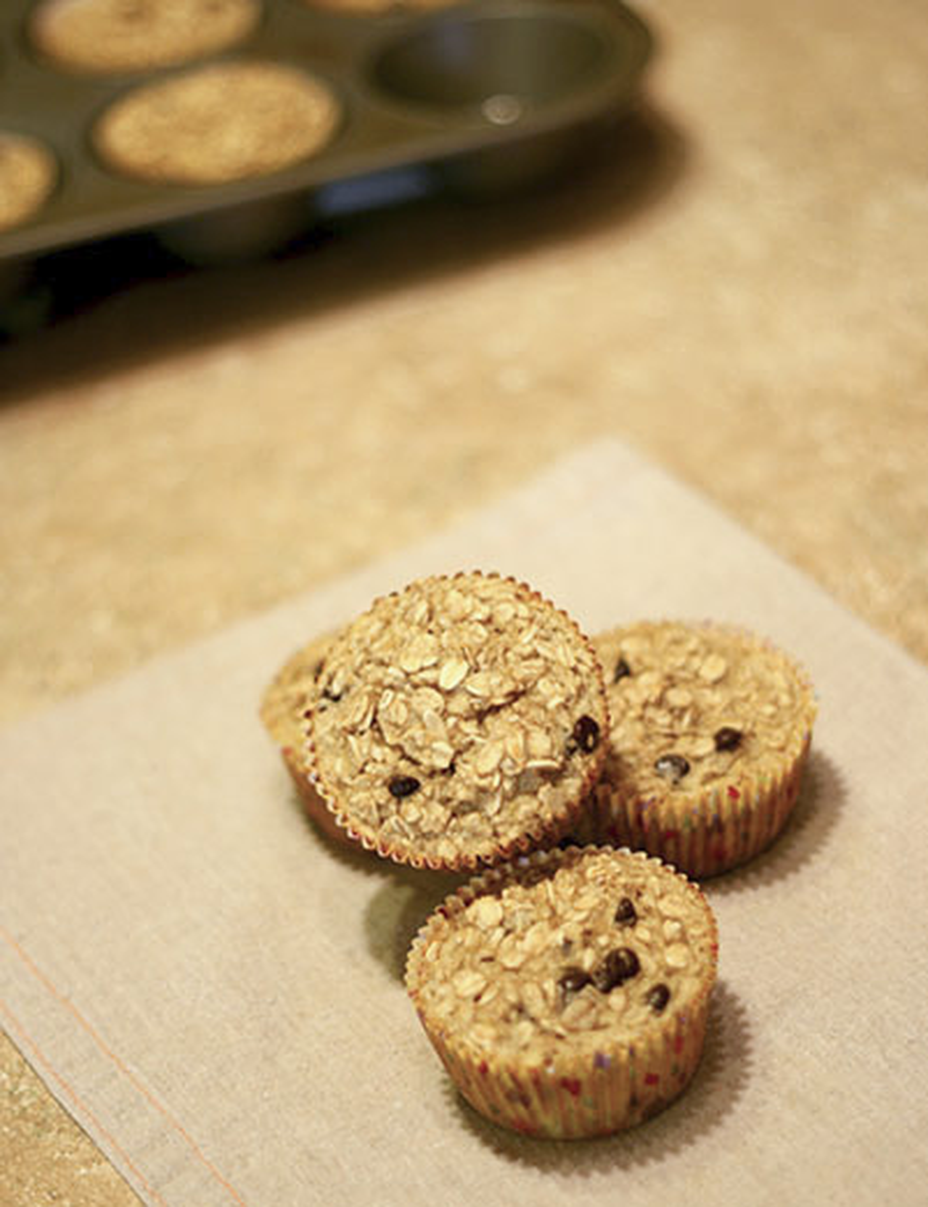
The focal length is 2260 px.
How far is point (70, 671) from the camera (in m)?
0.689
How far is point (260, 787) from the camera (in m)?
0.628
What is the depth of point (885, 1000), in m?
0.545
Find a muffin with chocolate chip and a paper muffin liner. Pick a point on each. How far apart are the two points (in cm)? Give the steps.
Muffin with chocolate chip: pixel (568, 990), depth ~ 50.9 cm
Paper muffin liner: pixel (570, 1071), depth ~ 50.1 cm
Offset in the image plane ~ 1.6 cm
Depth offset = 50.9 - 50.1 = 0.8 cm
Total distance = sqrt(offset in the image plane**2 + depth offset**2) = sqrt(1.6**2 + 0.8**2) = 1.8 cm
